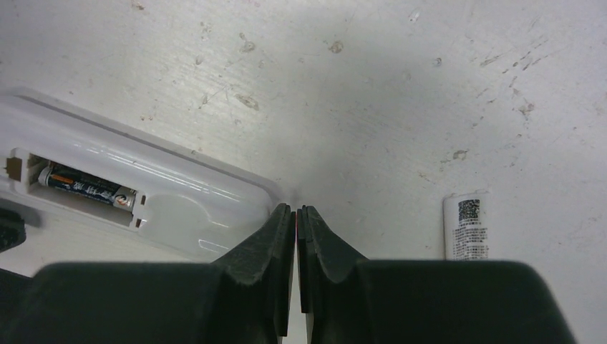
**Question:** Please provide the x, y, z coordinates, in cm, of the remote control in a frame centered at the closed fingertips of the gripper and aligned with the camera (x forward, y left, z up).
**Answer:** (-1.1, 5.1, 0.3)

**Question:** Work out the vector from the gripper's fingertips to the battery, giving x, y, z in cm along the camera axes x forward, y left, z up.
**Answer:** (-1.1, 9.4, 1.1)

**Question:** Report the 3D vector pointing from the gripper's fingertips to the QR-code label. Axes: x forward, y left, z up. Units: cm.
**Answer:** (1.3, -9.0, -1.1)

